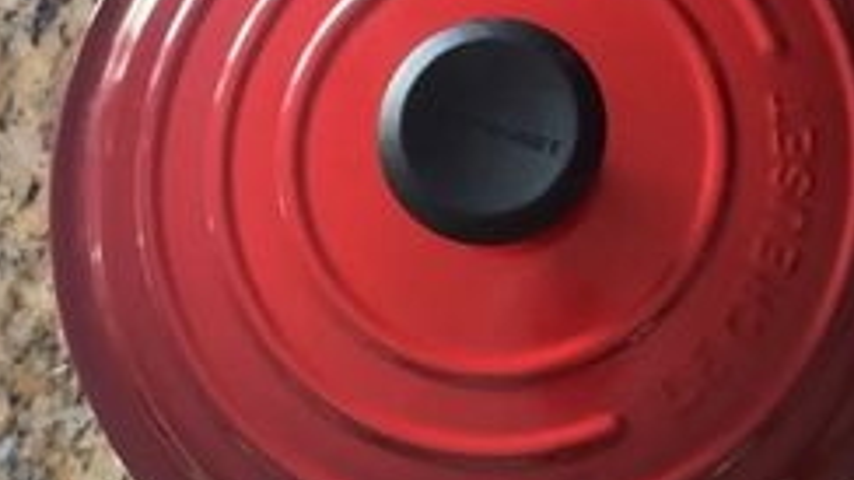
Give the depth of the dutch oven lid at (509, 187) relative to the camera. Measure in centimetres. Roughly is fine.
90 cm from the camera.
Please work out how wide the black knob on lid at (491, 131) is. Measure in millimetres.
Roughly 59 mm.
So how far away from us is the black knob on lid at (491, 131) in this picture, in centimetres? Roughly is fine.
I'd estimate 90 cm.
